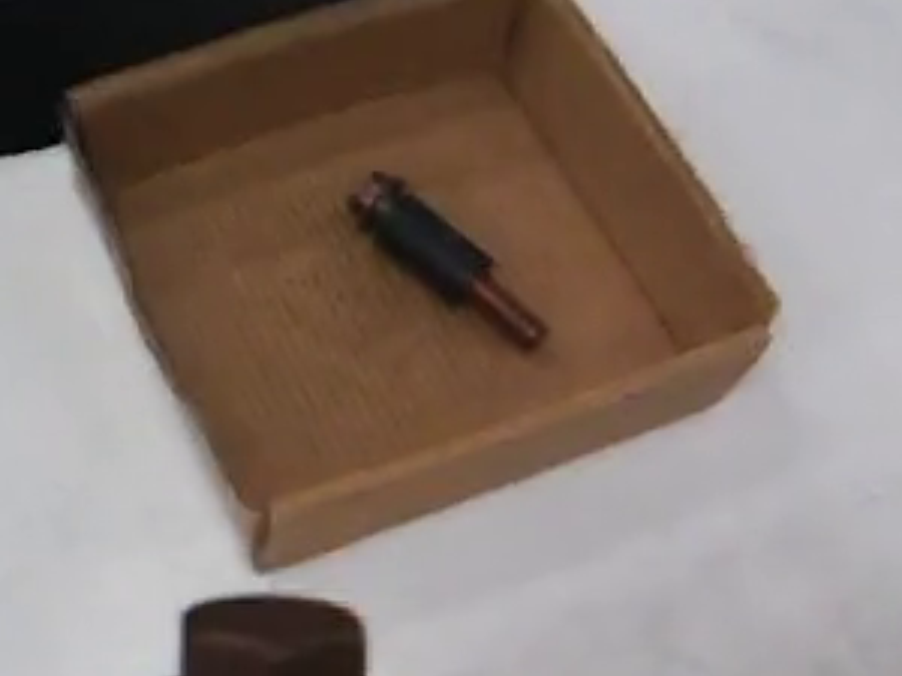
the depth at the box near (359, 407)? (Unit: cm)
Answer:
41.8cm
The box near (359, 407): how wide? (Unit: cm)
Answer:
15.6cm
